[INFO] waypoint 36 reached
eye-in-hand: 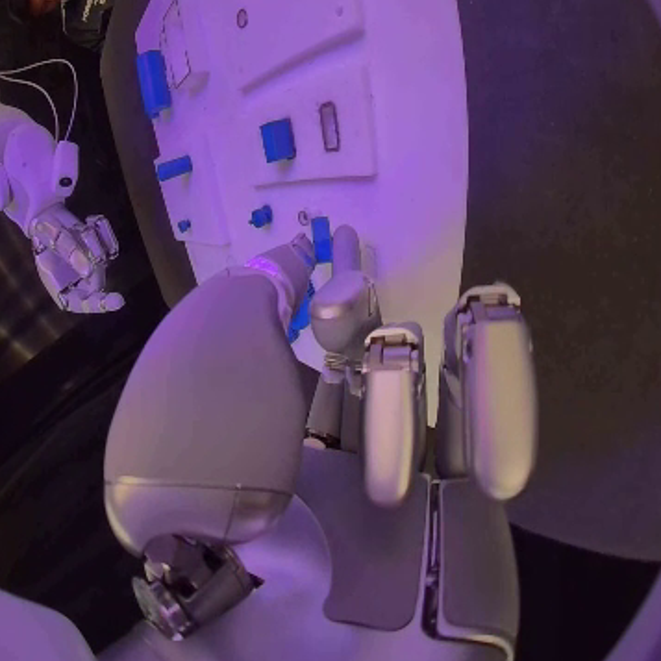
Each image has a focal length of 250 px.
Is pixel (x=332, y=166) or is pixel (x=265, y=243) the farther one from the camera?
pixel (x=265, y=243)

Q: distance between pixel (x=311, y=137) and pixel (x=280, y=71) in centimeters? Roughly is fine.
5

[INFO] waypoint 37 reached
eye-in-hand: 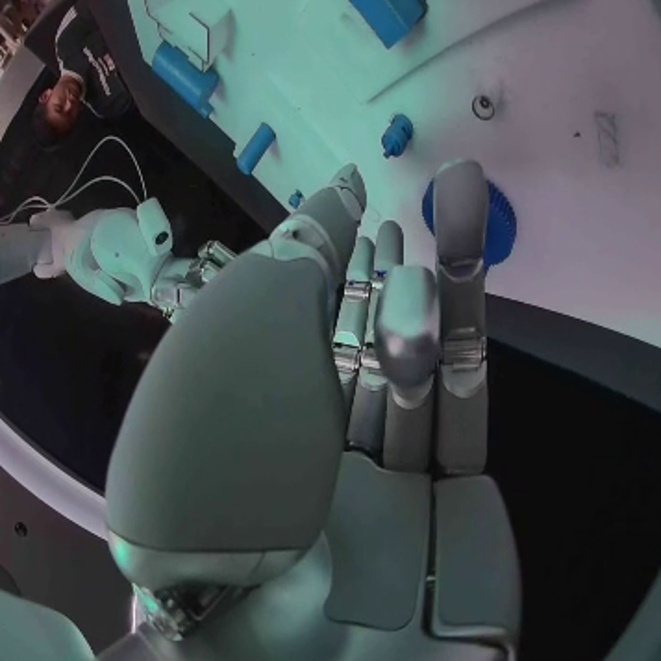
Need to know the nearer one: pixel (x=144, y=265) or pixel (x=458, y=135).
pixel (x=458, y=135)

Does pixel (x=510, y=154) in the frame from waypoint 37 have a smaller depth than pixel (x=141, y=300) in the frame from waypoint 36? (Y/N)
Y

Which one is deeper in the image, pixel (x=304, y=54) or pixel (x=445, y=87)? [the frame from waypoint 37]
pixel (x=304, y=54)

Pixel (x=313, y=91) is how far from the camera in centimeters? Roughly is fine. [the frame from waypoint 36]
13

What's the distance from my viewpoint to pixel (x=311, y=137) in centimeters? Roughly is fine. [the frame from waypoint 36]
14

